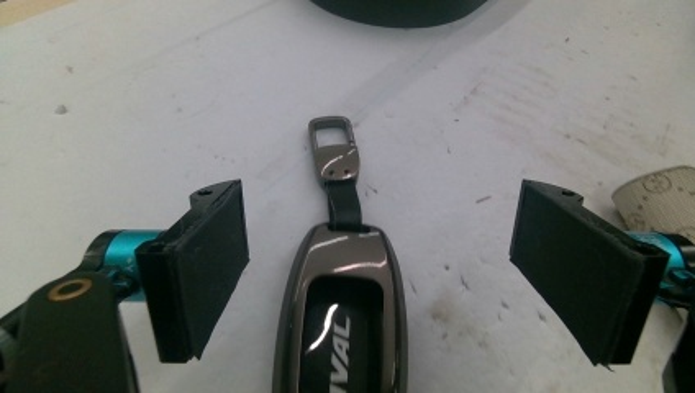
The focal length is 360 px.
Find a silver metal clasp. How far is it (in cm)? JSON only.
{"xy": [336, 158], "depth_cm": 16.0}
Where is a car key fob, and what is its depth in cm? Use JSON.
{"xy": [341, 346], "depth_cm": 10.8}
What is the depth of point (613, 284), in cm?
6.8
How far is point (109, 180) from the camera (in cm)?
15.7
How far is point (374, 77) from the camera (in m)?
0.206
